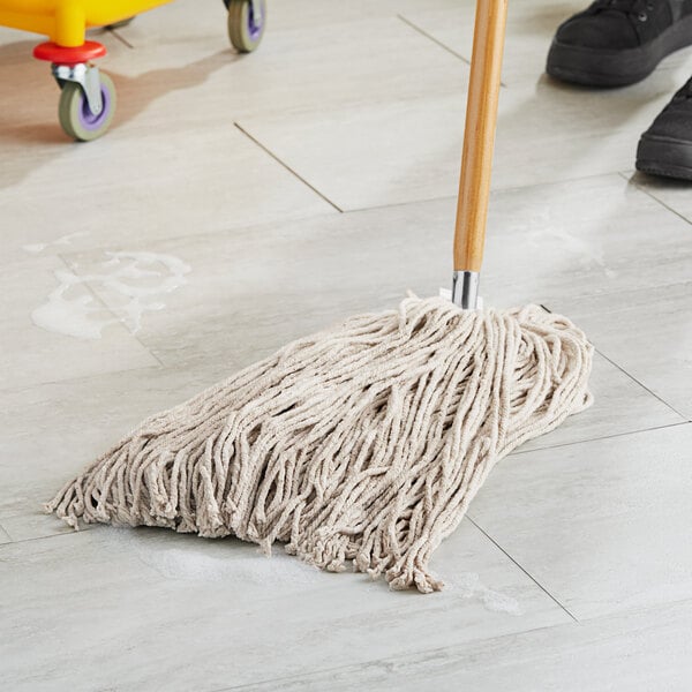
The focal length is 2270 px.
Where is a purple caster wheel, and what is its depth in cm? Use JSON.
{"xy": [82, 111], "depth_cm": 244.4}
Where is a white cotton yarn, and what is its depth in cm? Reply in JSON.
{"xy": [351, 439], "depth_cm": 181.6}
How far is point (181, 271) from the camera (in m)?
2.163
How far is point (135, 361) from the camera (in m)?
2.003
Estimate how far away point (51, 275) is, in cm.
214.8
